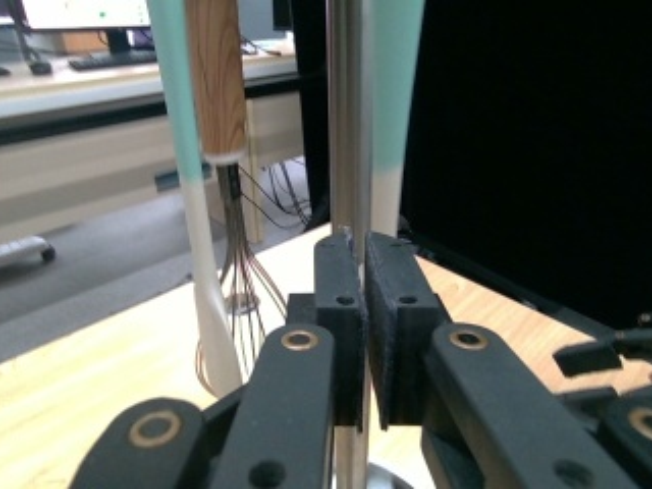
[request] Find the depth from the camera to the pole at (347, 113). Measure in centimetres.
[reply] 14.8 centimetres
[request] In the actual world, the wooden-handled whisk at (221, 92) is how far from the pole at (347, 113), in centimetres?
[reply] 4.7 centimetres
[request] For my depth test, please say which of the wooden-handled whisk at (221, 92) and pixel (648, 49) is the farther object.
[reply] pixel (648, 49)
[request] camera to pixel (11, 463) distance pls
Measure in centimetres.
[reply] 36.0 centimetres
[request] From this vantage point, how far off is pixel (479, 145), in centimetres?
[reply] 107.5 centimetres
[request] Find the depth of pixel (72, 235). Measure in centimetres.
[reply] 191.6 centimetres
